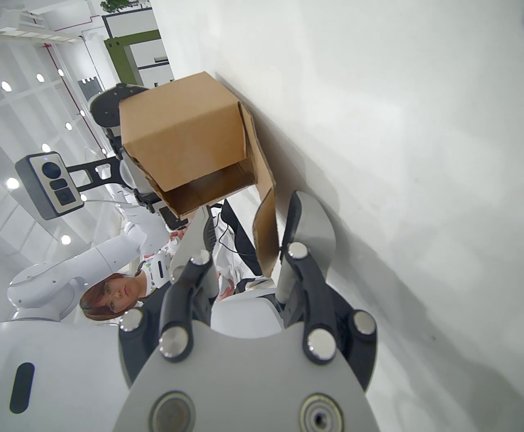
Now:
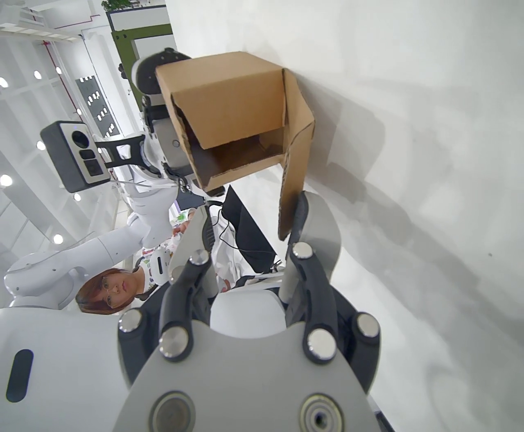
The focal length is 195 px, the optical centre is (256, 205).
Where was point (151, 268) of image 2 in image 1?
[152, 272]
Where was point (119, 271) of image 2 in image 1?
[121, 276]
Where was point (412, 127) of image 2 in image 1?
[357, 196]
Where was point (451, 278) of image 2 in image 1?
[403, 349]
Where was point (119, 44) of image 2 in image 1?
[112, 52]
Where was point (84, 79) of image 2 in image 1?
[86, 80]
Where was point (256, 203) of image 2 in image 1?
[244, 217]
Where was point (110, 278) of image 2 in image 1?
[112, 283]
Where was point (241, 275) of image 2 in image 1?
[241, 277]
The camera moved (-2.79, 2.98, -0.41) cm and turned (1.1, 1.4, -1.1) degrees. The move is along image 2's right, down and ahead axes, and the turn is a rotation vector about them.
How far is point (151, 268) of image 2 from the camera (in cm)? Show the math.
Same point in image 1: (152, 272)
Lens distortion: small
Corrected for the turn = (152, 272) rotated by (-1.1, -1.4, 1.1) degrees = (144, 275)
Disparity in x = 144 - 151 = -7 px, too small to triangulate
Depth by eye ≈ 82.1 cm
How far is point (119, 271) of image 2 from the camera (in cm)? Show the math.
Same point in image 1: (121, 276)
Lens distortion: small
Corrected for the turn = (121, 276) rotated by (-1.1, -1.4, 1.1) degrees = (111, 279)
Disparity in x = 111 - 119 = -8 px, too small to triangulate
Depth by eye ≈ 81.3 cm
